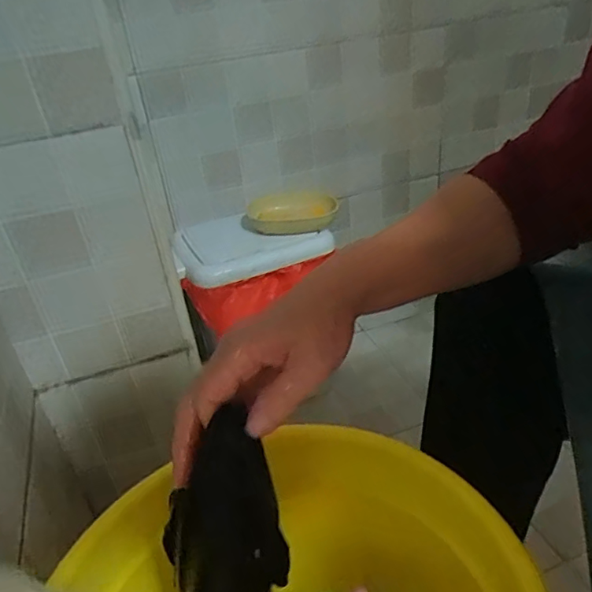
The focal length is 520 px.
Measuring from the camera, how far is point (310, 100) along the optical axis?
3.500 ft

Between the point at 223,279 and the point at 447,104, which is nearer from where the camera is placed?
the point at 223,279

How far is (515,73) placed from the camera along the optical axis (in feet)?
4.052

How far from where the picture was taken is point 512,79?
123.7 centimetres

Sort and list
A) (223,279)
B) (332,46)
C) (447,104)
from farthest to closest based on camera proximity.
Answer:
(447,104) → (332,46) → (223,279)

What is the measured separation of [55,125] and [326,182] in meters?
0.673

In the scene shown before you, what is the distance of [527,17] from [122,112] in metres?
1.037

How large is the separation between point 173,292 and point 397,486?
364 mm

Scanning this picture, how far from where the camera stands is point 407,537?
1.687ft

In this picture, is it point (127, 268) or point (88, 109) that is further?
point (127, 268)

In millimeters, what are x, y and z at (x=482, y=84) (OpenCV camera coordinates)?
(423, -478, 1176)

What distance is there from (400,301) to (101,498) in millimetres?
572

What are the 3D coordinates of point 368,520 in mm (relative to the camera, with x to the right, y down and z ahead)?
(78, 241, 558)

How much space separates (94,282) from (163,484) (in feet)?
0.886

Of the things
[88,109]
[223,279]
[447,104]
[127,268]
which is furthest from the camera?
[447,104]

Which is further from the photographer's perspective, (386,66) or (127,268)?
(386,66)

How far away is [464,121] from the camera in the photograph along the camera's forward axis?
3.900 feet

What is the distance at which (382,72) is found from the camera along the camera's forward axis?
106.7 cm

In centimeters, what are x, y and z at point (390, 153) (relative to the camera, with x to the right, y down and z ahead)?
(21.2, -31.8, 116.3)

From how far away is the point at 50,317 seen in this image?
24.83 inches

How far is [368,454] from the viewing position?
1.667ft

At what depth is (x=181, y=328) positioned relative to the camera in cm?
70.2

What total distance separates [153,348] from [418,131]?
2.563 feet
